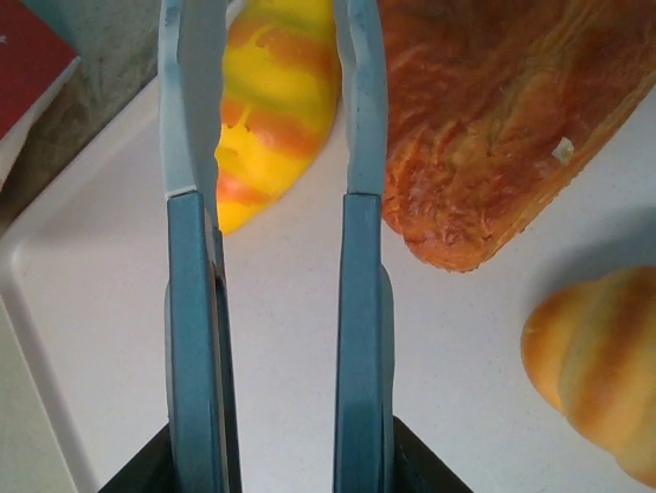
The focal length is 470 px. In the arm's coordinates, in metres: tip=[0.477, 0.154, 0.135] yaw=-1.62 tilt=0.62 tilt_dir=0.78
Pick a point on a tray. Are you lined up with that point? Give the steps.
Tray: pixel (100, 320)
Where the gripper would land, going straight down: (284, 439)
Error right in the picture ≈ -0.196 m
Error up in the picture ≈ -0.007 m (as if seen from straight overhead; perspective puts the point's pixel above the landing spot)
Picture right, in the arm's axes = (cos(yaw), sin(yaw)) = (cos(-1.62), sin(-1.62)) = (-0.049, -0.999)
Picture up, in the arm's axes = (-sin(yaw), cos(yaw)) = (0.999, -0.049)
Move = error right × picture right + error up × picture up = -0.196 × (-0.049, -0.999) + (-0.007) × (0.999, -0.049) = (0.003, 0.196) m
Goal = tip + move = (0.477, 0.154) + (0.003, 0.196) = (0.480, 0.350) m
Length of the move = √(0.003² + 0.196²) = 0.196 m
Lined up (within 0.02 m)? 0.196 ≥ 0.02, so no
